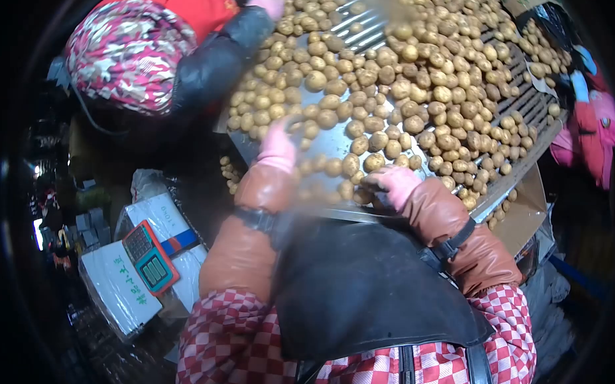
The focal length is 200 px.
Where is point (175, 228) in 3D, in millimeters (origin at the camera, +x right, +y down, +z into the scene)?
(-633, 175, 813)

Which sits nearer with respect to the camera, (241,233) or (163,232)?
(241,233)

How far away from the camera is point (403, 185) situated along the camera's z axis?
0.349 m

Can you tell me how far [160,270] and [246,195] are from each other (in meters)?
0.521

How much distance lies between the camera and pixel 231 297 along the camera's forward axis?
0.791 ft

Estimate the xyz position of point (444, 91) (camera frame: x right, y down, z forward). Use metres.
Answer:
(0.330, -0.247, 0.369)

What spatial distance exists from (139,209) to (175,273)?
364mm

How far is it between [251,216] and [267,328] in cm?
21.2

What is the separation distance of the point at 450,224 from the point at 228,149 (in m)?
0.918

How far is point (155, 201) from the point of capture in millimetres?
777

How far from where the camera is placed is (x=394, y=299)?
0.174 meters

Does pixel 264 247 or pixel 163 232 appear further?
pixel 163 232

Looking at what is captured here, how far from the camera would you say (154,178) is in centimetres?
102.8

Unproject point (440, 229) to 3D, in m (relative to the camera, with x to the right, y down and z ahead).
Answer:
(0.221, 0.064, 0.285)

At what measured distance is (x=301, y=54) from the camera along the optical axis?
18.18 inches

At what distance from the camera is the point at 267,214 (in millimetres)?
362

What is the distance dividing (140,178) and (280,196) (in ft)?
3.635

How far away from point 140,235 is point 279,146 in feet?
2.074

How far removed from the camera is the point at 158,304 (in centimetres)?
67.0

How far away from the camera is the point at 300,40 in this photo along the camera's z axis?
48.9 centimetres
